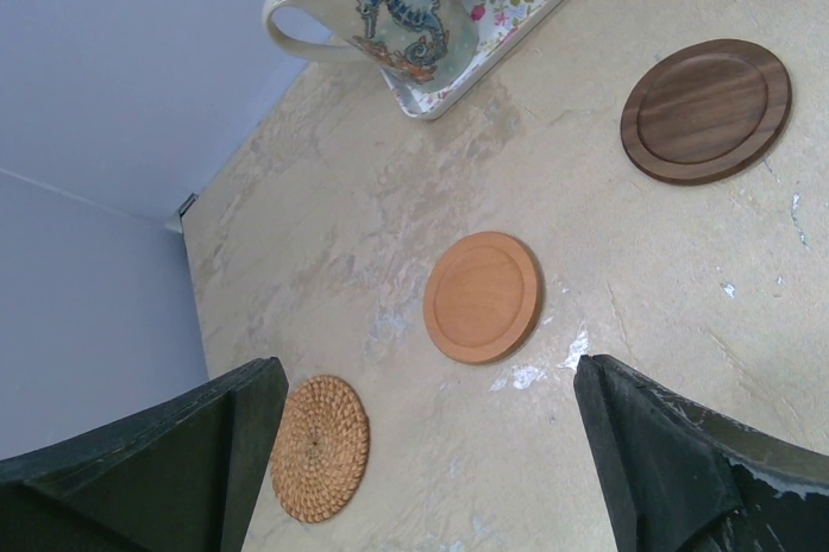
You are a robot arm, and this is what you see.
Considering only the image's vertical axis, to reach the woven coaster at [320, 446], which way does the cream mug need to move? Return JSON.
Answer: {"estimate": "down"}
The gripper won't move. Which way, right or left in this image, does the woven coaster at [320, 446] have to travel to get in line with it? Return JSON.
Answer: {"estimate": "right"}
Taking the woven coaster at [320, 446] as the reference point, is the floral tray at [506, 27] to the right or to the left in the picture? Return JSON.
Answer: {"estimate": "right"}
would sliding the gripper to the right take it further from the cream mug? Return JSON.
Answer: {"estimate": true}
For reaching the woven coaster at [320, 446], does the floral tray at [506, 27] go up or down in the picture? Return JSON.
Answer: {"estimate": "down"}
